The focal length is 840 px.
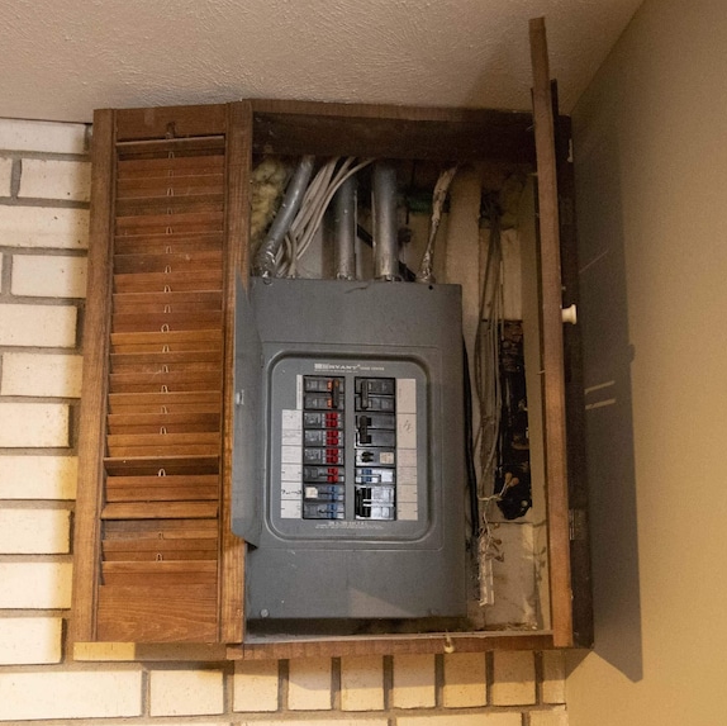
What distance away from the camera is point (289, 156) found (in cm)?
170

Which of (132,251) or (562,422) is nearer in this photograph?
(562,422)

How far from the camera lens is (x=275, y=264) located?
5.33 feet

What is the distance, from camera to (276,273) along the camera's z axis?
164 cm

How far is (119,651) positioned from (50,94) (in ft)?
3.39

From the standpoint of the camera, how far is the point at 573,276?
148cm

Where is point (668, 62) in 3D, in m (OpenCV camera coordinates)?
(0.45, -0.44, 1.25)

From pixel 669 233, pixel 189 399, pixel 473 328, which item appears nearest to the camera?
pixel 669 233

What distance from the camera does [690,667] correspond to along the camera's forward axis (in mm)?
1137

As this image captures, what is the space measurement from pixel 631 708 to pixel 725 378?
1.89 ft

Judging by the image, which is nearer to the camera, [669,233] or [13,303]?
[669,233]

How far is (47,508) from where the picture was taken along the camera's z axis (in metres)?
1.55

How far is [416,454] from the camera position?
1552mm

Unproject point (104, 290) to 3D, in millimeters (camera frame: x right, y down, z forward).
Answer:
(-464, -129, 1504)

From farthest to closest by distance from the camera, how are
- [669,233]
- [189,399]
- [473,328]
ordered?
[473,328] > [189,399] > [669,233]

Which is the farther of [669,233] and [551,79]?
[551,79]

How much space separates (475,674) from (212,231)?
0.96m

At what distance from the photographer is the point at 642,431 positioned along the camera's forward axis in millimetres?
1308

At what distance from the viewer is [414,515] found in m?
1.53

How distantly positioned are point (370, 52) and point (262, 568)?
0.91 meters

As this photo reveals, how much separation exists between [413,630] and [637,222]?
0.83 metres

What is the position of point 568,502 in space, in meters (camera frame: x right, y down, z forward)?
(0.32, 0.22, 1.30)

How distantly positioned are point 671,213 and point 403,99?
0.58 metres
